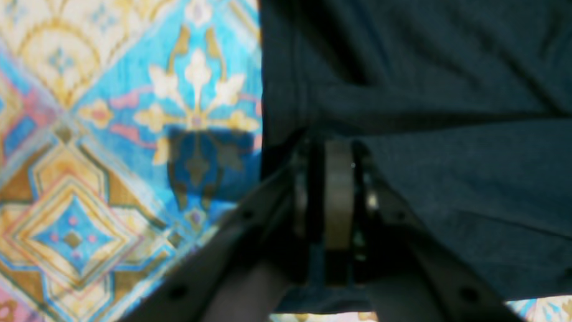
What's the depth of the surface at x=18, y=58 in this frame? Give it in centimeters. Round it. Leave out the unit.
18
Where along the depth axis is the surface at x=368, y=188, counting from the camera? Give it in centimeters. Round it. Leave out the unit.
9
How far is the surface at x=352, y=138 from where the picture was taken? Give it in centimeters. Round it. Leave out the unit.
18
